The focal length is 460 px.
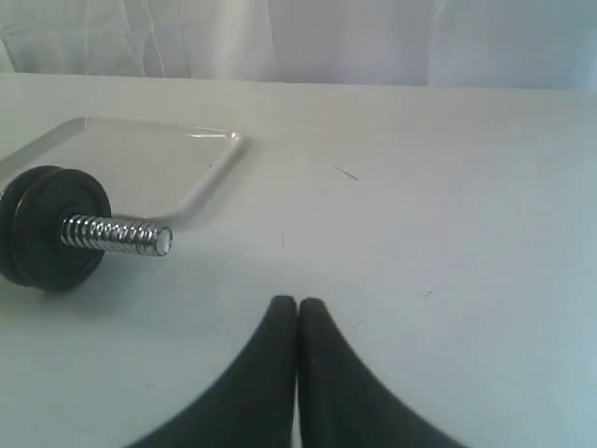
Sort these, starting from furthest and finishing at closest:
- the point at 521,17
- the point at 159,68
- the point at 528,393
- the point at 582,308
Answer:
the point at 159,68, the point at 521,17, the point at 582,308, the point at 528,393

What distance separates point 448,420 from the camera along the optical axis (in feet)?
0.830

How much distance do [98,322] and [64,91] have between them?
568 millimetres

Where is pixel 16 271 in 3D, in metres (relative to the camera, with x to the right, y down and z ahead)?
(-0.186, 0.045, 0.307)

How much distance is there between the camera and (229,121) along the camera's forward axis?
2.017 feet

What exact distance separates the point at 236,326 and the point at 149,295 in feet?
0.261

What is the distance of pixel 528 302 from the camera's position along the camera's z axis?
318mm

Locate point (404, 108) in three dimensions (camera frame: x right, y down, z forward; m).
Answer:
(0.142, -0.125, 0.610)

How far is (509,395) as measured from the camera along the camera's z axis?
0.263 meters

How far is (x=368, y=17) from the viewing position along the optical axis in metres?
0.633

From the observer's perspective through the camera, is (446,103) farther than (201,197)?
Yes

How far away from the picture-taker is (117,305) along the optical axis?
34.7cm

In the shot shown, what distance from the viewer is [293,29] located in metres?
0.671

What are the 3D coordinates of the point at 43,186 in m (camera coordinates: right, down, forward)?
(-0.173, -0.012, 0.317)

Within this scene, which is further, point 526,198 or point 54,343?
point 526,198

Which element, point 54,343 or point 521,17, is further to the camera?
point 521,17

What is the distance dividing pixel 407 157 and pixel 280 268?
214mm

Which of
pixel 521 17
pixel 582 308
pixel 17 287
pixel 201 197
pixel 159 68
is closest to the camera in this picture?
pixel 582 308

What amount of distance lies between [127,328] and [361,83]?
0.506 meters

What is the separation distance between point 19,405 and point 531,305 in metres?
0.335

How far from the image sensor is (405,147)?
521 mm

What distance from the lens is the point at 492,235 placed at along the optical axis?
381mm

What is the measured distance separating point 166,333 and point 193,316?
2.1 centimetres
